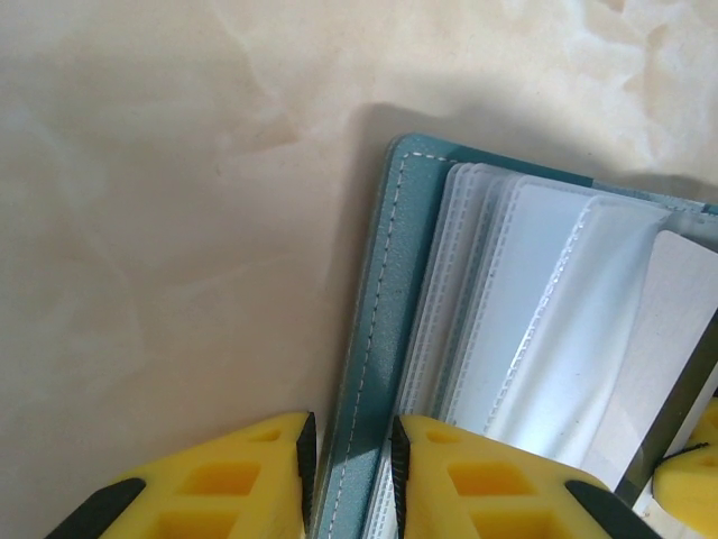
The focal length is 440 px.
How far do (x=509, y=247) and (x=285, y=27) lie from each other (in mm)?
55

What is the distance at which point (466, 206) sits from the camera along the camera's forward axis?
81mm

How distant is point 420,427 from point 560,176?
0.068 meters

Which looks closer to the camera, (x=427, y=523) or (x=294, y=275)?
(x=427, y=523)

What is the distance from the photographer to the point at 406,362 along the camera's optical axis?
0.296 feet

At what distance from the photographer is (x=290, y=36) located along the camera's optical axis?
73mm

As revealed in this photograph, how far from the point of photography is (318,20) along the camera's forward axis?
0.243 ft

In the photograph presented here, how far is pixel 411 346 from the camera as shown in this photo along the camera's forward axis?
0.089 meters

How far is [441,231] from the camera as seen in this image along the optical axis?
0.083 metres

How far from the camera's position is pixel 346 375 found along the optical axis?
0.293ft

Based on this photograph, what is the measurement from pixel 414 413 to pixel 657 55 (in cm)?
10.9

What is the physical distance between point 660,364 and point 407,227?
84mm

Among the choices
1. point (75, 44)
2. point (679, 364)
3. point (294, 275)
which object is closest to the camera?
point (75, 44)

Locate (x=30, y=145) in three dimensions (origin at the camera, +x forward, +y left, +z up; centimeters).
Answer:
(6.2, 4.5, 1.8)

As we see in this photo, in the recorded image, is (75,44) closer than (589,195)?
Yes

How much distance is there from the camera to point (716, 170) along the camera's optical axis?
13.6 centimetres

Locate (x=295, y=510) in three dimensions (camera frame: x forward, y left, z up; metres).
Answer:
(0.073, 0.009, -0.040)

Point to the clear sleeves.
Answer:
(527, 292)
